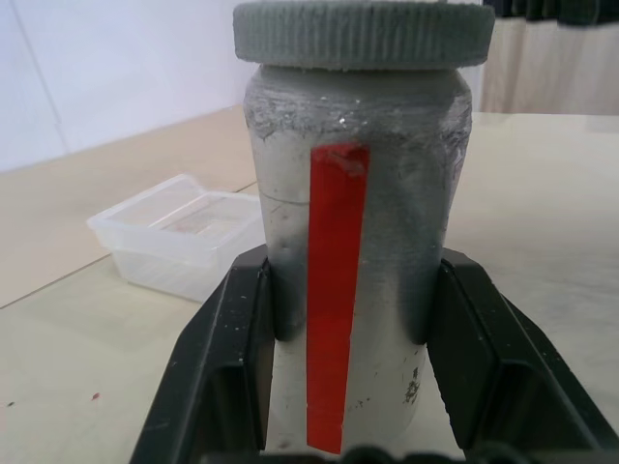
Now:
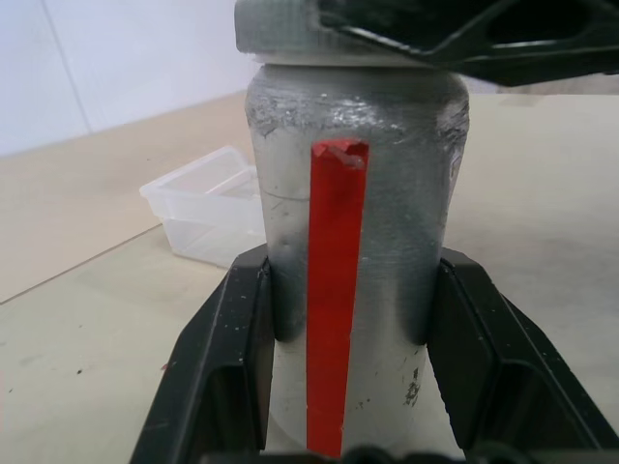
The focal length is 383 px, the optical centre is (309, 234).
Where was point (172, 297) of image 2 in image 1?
[114, 331]
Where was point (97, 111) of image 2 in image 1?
[72, 133]
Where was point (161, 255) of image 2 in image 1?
[111, 285]
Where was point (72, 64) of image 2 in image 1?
[47, 86]
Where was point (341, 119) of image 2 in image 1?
moved
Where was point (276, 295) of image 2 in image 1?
on the gripper
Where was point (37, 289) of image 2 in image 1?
out of view
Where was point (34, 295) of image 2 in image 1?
out of view
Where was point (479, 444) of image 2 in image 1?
on the gripper
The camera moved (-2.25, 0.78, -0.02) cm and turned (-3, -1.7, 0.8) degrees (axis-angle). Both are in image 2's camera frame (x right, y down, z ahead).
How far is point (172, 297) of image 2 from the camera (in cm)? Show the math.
In image 1: (114, 331)
Lens distortion: small
Without the rotation = (114, 331) rotated by (3, 1.7, -0.8) degrees = (131, 311)
Shift in x = 131 - 172 = -41 px
Pixels from centre = 131 - 309 = -178 px
Depth = (focal length * move right - pixels from centre * move ahead) / shift = (383 * (-2.25) - (-178) * (-0.02)) / (-41) = (-861.75 - 3.56) / (-41) = -865.31 / (-41) = 21.1 cm
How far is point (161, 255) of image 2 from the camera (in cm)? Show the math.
In image 1: (111, 285)
Lens distortion: small
Without the rotation = (111, 285) rotated by (3, 1.7, -0.8) degrees = (127, 267)
Shift in x = 127 - 161 = -34 px
Pixels from centre = 127 - 309 = -182 px
Depth = (focal length * move right - pixels from centre * move ahead) / shift = (383 * (-2.25) - (-182) * (-0.02)) / (-34) = (-861.75 - 3.64) / (-34) = -865.39 / (-34) = 25.5 cm
